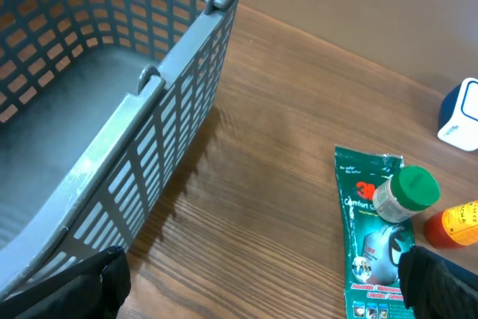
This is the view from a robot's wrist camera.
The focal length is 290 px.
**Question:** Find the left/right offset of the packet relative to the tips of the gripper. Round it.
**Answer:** About 0.17 m to the right, I think.

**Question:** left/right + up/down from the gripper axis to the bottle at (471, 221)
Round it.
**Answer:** Shift 0.29 m to the right and 0.19 m down.

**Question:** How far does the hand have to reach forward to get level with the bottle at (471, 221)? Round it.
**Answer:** 0.26 m.

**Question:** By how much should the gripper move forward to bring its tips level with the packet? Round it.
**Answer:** That'd be 0.28 m.

